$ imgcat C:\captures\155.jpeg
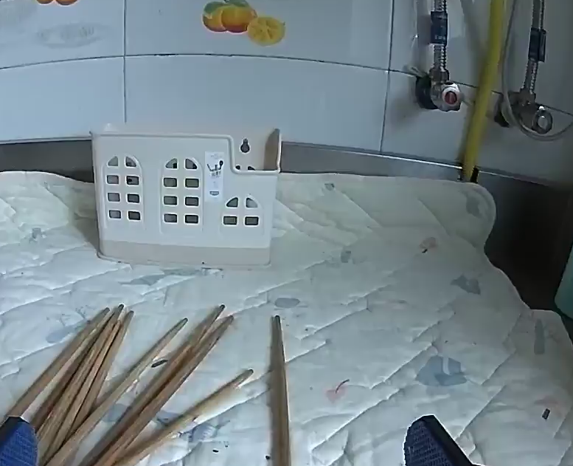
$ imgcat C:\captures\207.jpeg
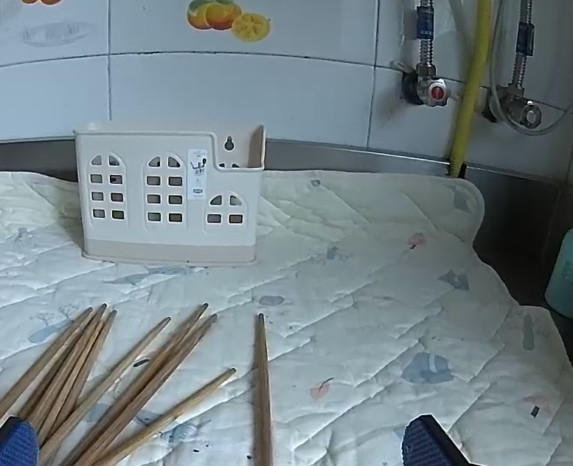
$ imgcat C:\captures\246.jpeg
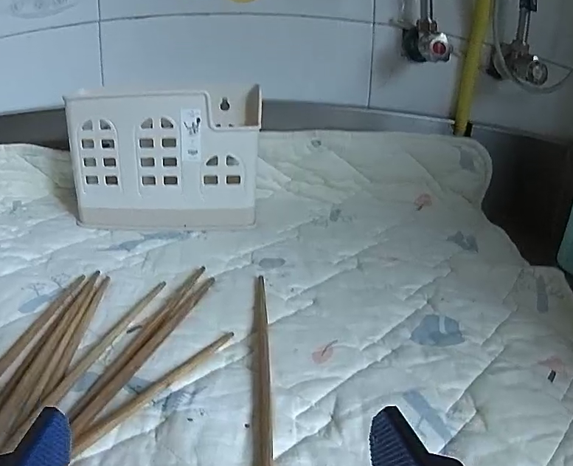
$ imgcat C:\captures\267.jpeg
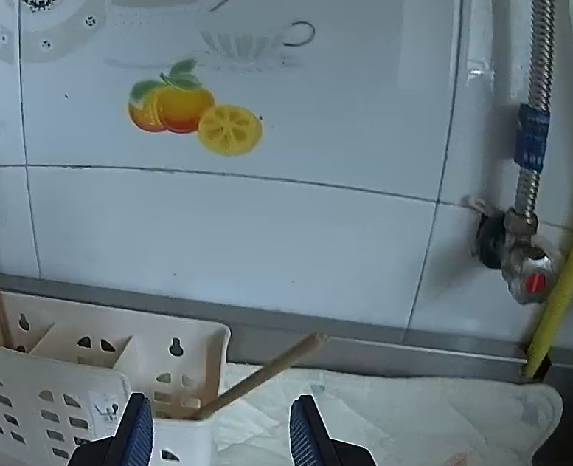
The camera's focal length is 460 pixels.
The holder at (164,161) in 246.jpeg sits 42.8 cm from the camera.
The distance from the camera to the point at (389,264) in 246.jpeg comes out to 42.0 cm.
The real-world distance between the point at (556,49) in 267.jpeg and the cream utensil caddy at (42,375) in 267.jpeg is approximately 41.3 cm.
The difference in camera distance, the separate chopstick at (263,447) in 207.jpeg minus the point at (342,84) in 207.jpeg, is -29.8 cm.
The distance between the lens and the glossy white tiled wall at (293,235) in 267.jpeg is 34.5 cm.
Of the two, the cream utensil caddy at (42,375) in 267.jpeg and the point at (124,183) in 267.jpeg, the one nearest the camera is the cream utensil caddy at (42,375) in 267.jpeg.
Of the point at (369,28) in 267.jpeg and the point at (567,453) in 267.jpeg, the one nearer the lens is the point at (369,28) in 267.jpeg.
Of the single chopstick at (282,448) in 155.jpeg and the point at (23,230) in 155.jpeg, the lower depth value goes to the single chopstick at (282,448) in 155.jpeg.
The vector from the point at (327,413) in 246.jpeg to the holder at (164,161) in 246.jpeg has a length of 28.8 cm.
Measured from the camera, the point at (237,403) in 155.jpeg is 29.3 cm away.
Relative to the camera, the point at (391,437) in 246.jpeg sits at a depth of 9.8 cm.
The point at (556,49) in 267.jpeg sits 27.2 cm from the camera.
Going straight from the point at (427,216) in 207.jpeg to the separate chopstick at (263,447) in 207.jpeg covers 41.3 cm.
